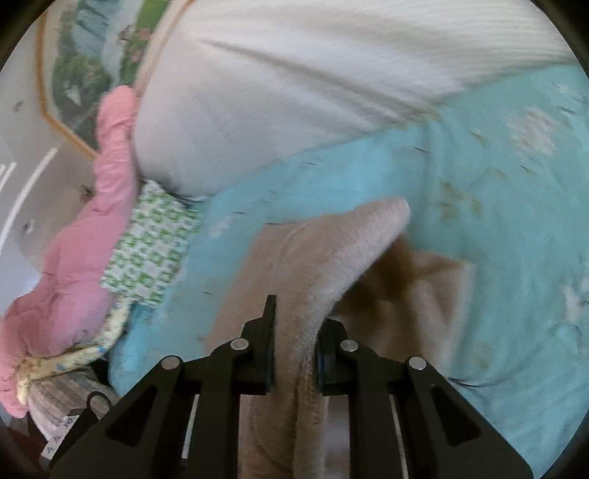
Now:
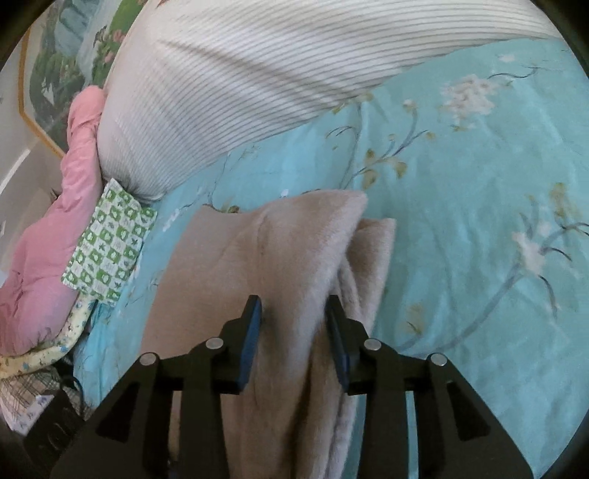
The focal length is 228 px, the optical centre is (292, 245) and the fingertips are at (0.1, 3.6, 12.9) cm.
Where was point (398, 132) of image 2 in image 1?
[471, 165]
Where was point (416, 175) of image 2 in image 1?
[489, 216]
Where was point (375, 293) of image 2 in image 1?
[454, 332]
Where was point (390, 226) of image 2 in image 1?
[468, 269]
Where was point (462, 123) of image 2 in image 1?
[529, 165]
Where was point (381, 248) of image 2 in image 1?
[459, 291]
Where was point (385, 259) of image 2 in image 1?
[462, 302]
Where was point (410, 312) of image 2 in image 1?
[479, 349]
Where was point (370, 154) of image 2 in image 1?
[444, 186]
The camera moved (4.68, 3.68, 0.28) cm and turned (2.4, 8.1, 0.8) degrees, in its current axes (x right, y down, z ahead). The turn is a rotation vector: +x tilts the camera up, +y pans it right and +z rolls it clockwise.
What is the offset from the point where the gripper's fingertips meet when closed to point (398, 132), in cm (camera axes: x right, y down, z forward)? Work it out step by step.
In image 1: (471, 165)
Lens distortion: significant, but it mostly cancels in the depth
Without the rotation = (471, 165) rotated by (-2.4, -8.1, -0.8) degrees = (421, 180)
Parallax in y = 180 − 132 = 48 px
Pixels from centre = 180 − 245 = -65 px
Depth = (focal length × move down − pixels from centre × move ahead) / parallax = (228 × 3.68 − (-65) × 0.28) / 48 = (839.04 − (-18.2)) / 48 = 857.24 / 48 = 17.9 cm
Right of the camera ≈ 10.1 cm
Down from the camera ≈ -10.8 cm
Offset = (right, down, depth) − fingertips = (10.1, -10.8, 17.9) − (0.1, 3.6, 12.9) = (10.0, -14.4, 5.0) cm
Between the fingers? no
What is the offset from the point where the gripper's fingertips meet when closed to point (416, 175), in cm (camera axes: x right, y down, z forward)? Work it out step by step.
In image 1: (489, 216)
Lens distortion: significant, but it mostly cancels in the depth
Without the rotation = (489, 216) rotated by (-2.4, -8.1, -0.8) degrees = (438, 226)
Parallax in y = 226 − 175 = 51 px
Pixels from centre = 226 − 245 = -19 px
Depth = (focal length × move down − pixels from centre × move ahead) / parallax = (228 × 3.68 − (-19) × 0.28) / 51 = (839.04 − (-5.32)) / 51 = 844.36 / 51 = 16.6 cm
Right of the camera ≈ 10.7 cm
Down from the camera ≈ -6.0 cm
Offset = (right, down, depth) − fingertips = (10.7, -6.0, 16.6) − (0.1, 3.6, 12.9) = (10.6, -9.6, 3.7) cm
Between the fingers? no
